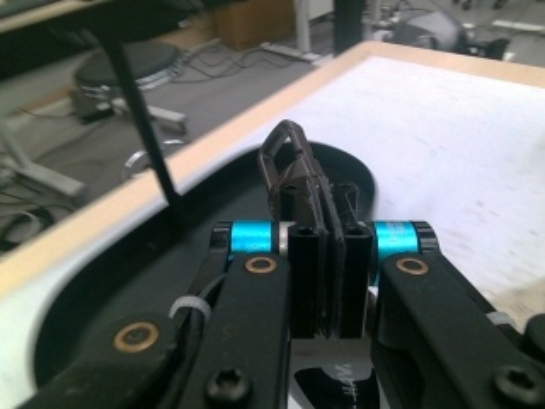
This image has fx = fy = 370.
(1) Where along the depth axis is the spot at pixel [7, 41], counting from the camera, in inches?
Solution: 6.9 in
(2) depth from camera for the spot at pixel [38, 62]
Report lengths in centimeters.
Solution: 18.8 cm
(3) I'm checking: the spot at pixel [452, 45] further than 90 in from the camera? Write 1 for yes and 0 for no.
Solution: 0
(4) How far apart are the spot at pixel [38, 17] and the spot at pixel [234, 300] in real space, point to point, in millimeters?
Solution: 192 mm
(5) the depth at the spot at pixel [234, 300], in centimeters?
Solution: 6.4 cm
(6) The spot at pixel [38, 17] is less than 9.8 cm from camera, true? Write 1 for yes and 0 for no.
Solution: 0
